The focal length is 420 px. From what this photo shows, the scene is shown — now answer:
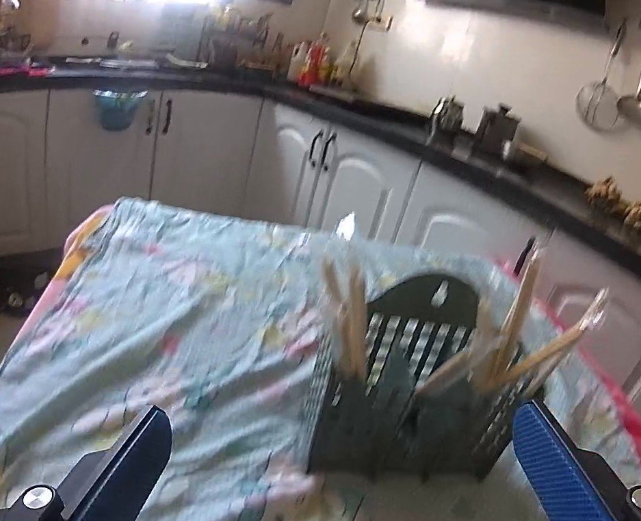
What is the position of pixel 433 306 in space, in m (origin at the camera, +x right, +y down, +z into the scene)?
(0.092, 0.037, 0.335)

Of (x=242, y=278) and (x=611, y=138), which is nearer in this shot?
(x=242, y=278)

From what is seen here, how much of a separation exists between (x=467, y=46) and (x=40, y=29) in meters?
1.783

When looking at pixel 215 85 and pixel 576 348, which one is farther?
pixel 215 85

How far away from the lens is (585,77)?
1.110 meters

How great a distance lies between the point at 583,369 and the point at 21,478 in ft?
2.274

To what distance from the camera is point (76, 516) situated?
2.30 inches

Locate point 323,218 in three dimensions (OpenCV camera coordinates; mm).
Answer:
(9, -139, 1396)

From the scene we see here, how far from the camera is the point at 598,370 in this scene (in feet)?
1.792

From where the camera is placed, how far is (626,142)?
1036 millimetres

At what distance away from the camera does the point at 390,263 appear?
0.703m

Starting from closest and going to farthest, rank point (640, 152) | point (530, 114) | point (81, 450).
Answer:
point (81, 450), point (640, 152), point (530, 114)

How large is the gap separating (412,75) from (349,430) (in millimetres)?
1735

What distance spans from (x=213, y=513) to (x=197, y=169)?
4.904 feet

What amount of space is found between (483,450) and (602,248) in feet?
1.865

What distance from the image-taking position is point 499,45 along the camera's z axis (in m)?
1.356

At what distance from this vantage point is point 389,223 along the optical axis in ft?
3.789

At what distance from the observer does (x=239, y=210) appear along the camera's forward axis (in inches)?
70.85

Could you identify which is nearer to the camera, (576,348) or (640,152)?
(576,348)

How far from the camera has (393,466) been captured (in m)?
0.322

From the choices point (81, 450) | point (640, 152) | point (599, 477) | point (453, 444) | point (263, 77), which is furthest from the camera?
point (263, 77)

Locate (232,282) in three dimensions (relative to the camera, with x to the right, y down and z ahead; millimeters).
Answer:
(-115, 28, 546)

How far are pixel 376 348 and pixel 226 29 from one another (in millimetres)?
1941
